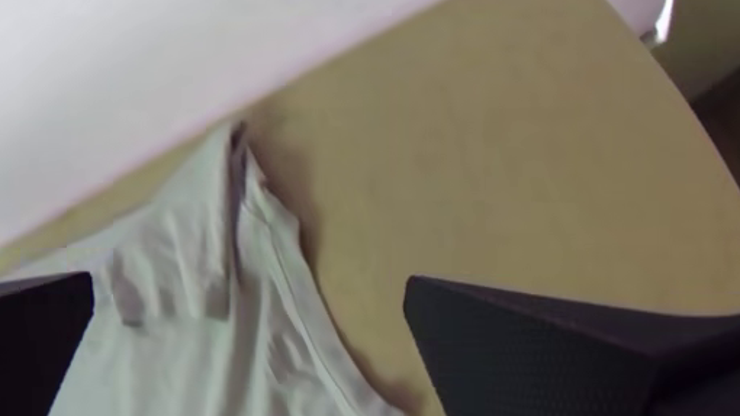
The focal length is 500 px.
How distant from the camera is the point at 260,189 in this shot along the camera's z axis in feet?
1.441

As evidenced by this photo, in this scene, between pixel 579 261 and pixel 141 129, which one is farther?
pixel 141 129

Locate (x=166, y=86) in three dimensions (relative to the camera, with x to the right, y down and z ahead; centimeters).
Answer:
(-19.9, -12.1, 45.3)

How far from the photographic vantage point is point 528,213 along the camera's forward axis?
350 mm

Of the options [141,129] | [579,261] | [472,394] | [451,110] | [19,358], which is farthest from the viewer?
[141,129]

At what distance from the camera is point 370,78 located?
1.439 ft

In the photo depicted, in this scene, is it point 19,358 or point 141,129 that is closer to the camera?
point 19,358

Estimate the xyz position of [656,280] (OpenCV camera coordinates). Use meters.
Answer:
(0.200, 0.053, 0.301)

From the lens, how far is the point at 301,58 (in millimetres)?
479

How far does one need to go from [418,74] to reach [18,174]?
46.0 cm

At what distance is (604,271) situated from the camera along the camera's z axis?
0.317 meters

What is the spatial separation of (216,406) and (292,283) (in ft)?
0.401

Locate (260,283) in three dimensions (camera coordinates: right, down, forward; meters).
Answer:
(-0.090, 0.064, 0.407)

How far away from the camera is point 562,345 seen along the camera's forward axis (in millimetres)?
63

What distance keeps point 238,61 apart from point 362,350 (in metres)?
0.293

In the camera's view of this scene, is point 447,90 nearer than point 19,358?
No

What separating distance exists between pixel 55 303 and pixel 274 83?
1.453 ft

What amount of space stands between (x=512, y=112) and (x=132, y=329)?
393mm

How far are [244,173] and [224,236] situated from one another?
0.063 metres

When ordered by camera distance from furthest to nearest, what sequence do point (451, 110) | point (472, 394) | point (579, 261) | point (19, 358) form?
point (451, 110) → point (579, 261) → point (472, 394) → point (19, 358)

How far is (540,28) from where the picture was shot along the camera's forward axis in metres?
0.394

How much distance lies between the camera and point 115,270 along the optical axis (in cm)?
46.8

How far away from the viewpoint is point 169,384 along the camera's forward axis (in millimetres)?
398
